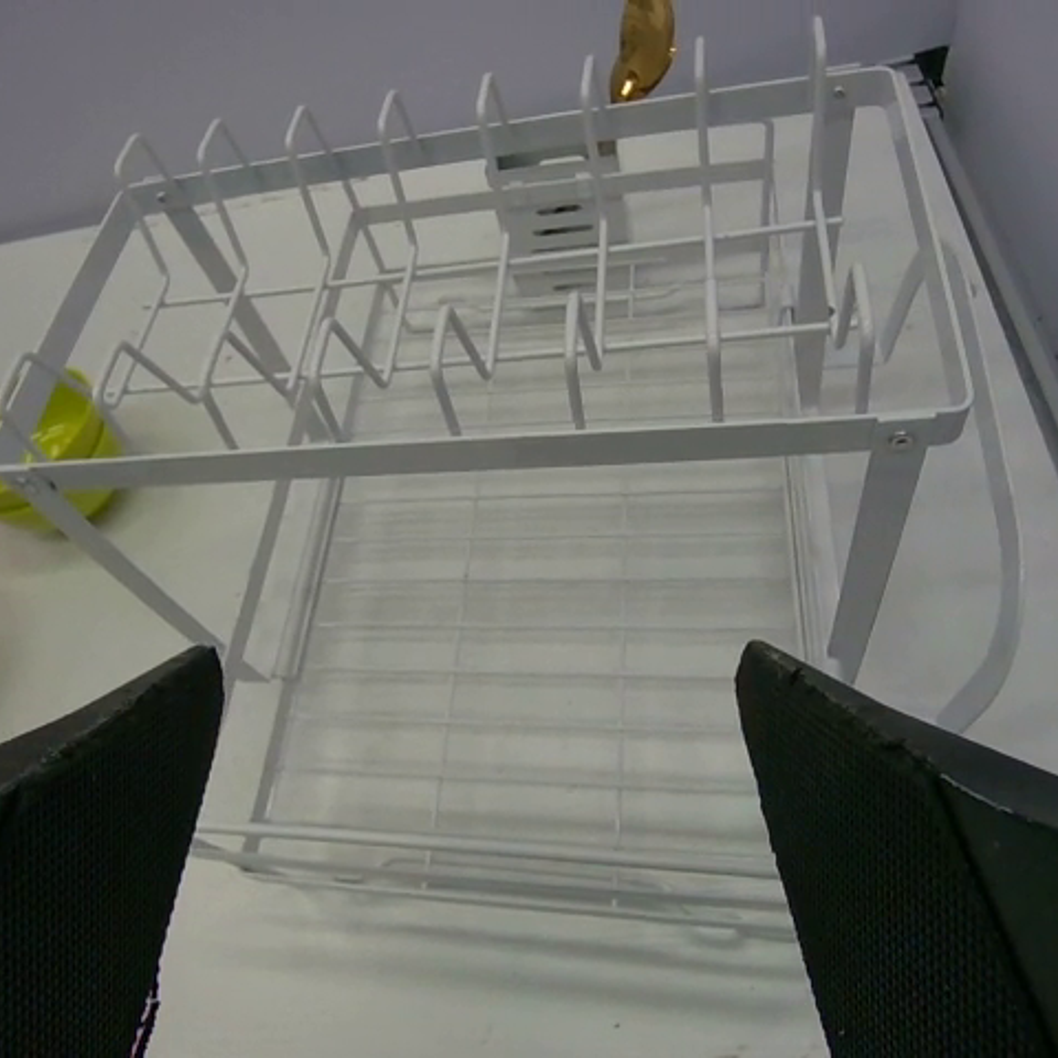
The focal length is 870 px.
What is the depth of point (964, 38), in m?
0.661
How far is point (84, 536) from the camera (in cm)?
32.1
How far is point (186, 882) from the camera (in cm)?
45.6
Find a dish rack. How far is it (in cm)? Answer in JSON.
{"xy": [574, 538], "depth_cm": 51.1}
